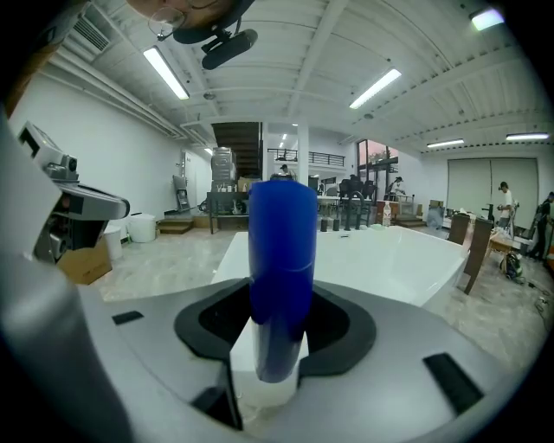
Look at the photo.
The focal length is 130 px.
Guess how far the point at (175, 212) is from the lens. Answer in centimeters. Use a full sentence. Along the camera's viewing axis, the point at (175, 212) is 337.2 cm out.
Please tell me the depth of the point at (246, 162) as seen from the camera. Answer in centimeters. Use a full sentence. The distance from the camera to the point at (246, 162) is 417.6 cm.
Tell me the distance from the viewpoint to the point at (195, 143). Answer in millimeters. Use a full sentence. Relative to the camera, the point at (195, 143) sits at a depth of 3857 mm.
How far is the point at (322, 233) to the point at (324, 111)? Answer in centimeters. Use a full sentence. The straight-line distance between the point at (322, 233) and the point at (324, 111) is 315.3 cm.
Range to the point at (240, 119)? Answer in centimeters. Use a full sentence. In this image, the depth of the point at (240, 119) is roughly 264.9 cm.
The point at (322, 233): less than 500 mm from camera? no
